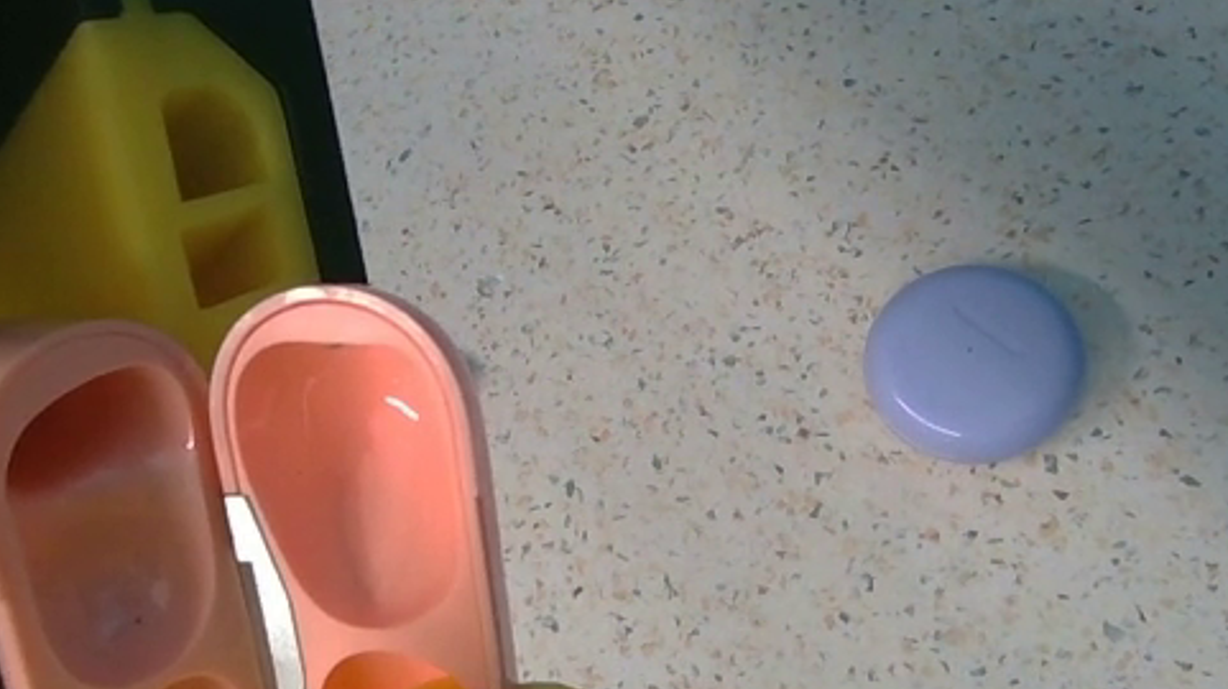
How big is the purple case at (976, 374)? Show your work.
True size ≈ 4.8 cm
Endpoints: (976, 266), (976, 463)
Size in pixels = 463 − 266 = 197 px
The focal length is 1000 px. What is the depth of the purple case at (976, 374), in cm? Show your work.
Distance from the camera = focal length × true size / size in pixels = 1000 × 4.8 / 197 = 24.4 cm
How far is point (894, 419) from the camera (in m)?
0.24
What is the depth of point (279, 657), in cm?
8.8
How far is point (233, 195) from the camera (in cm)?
9.4
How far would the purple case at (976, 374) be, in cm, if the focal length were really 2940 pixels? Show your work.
Distance from the camera = focal length × true size / size in pixels = 2940 × 4.8 / 197 = 71.6 cm
